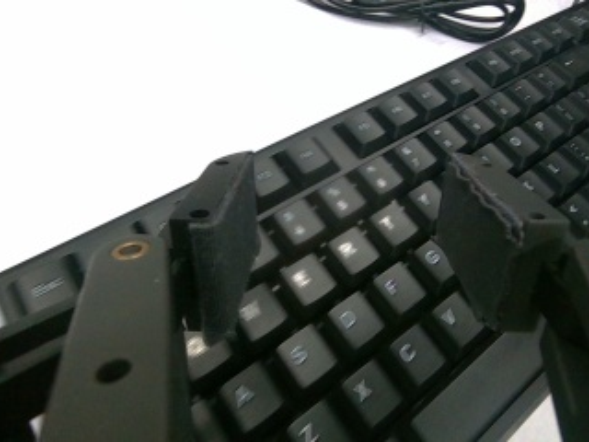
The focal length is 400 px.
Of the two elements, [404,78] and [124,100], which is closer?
[124,100]

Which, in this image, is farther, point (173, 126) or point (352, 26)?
point (352, 26)

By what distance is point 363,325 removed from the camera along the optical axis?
0.401 feet

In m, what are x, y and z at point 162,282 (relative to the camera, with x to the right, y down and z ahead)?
(-0.022, 0.010, 0.069)

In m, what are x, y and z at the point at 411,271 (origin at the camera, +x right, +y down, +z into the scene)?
(0.041, 0.018, 0.136)

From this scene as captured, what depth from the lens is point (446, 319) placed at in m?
0.125

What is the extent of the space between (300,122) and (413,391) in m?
0.125

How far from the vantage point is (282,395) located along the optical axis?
0.369ft

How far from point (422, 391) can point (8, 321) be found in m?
0.122

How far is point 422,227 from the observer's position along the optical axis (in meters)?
0.144

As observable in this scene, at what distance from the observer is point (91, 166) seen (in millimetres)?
166

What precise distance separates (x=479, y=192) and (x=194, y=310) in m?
0.068

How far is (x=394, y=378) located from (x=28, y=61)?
8.16 inches

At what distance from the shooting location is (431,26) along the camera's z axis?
238mm

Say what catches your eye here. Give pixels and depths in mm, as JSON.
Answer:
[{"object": "letter keys", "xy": [518, 140], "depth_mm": 165}]

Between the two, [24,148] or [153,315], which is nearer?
[153,315]

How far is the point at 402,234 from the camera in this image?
138mm

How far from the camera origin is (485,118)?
0.558 ft
